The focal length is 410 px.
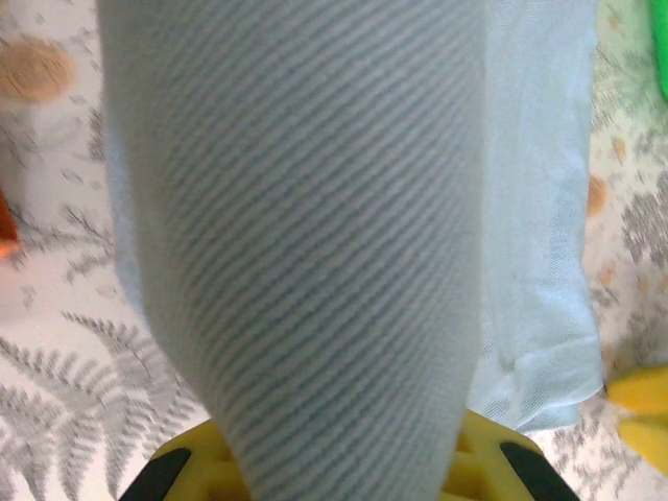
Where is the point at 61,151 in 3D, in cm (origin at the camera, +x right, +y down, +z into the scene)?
(-13.5, -4.9, 19.7)

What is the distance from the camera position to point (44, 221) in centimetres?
19.6

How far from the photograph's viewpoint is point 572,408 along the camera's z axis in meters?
0.274

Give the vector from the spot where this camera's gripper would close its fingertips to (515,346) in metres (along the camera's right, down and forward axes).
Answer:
(0.093, 0.016, 0.122)

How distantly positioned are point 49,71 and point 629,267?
42.2cm

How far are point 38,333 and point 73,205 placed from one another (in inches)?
2.57

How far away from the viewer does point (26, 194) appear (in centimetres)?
19.3

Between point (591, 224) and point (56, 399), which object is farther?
point (591, 224)

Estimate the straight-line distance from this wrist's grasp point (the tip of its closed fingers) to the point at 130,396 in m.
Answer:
0.168

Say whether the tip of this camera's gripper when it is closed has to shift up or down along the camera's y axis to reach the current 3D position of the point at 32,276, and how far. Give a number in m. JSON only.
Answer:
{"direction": "up", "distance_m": 0.022}

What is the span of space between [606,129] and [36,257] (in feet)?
1.298

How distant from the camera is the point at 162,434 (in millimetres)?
219

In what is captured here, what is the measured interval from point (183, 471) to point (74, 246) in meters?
0.182

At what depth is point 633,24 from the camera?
1.066 ft

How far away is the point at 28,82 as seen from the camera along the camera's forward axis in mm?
191

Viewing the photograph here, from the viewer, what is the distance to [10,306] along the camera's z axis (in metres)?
0.193

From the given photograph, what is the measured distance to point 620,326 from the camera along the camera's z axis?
337mm

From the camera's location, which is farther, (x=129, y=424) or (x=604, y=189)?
(x=604, y=189)

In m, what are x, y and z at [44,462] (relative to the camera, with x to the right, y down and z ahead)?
(-0.146, 0.105, 0.200)

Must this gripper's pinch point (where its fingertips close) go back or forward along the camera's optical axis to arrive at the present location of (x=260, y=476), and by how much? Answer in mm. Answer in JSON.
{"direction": "back", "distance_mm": 35}

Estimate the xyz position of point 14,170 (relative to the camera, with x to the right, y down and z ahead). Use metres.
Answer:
(-0.153, -0.038, 0.191)

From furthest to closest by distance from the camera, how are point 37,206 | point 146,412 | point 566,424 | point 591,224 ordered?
point 591,224
point 566,424
point 146,412
point 37,206

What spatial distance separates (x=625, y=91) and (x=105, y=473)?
44.7 centimetres

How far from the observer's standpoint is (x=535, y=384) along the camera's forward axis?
0.239m

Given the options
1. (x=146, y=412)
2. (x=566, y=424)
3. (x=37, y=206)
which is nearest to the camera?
(x=37, y=206)

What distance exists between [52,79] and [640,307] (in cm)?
44.4
